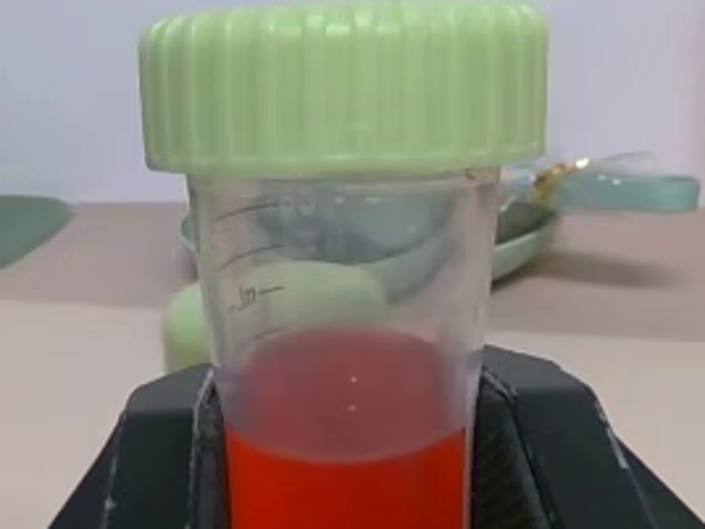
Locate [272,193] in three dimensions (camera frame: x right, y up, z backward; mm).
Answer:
(-6, 5, -79)

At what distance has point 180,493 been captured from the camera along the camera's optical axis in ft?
0.252

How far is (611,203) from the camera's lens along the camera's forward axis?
0.454 metres

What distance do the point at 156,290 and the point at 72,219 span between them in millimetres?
167

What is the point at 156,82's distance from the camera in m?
0.081

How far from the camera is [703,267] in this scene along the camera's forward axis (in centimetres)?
51.7

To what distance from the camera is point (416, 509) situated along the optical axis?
87 millimetres

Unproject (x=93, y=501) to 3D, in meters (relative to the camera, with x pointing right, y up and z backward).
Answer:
(-0.020, -0.018, -0.077)

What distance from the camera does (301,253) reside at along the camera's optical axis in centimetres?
8.1

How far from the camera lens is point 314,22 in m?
0.074

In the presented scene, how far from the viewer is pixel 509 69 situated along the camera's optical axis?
0.257ft

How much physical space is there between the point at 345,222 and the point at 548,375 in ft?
0.087

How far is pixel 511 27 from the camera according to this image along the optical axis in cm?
7.8

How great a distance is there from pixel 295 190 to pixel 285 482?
2.5cm

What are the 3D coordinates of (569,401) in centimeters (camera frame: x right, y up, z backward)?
(1.8, -1.2, -8.9)
